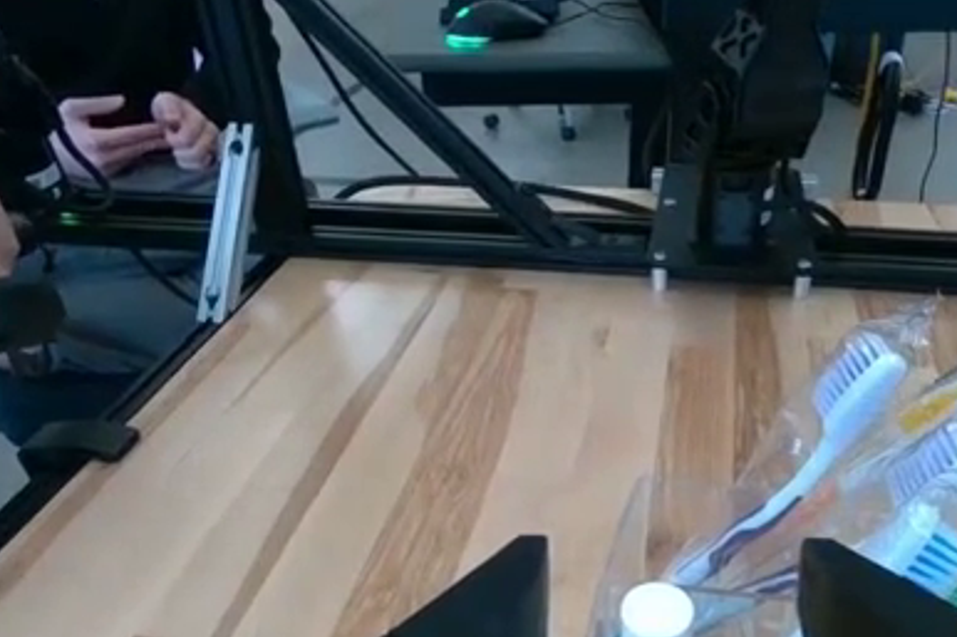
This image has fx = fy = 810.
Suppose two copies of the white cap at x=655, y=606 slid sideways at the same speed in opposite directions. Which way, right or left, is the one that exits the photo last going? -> Left
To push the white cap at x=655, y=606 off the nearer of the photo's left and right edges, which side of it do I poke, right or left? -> Left
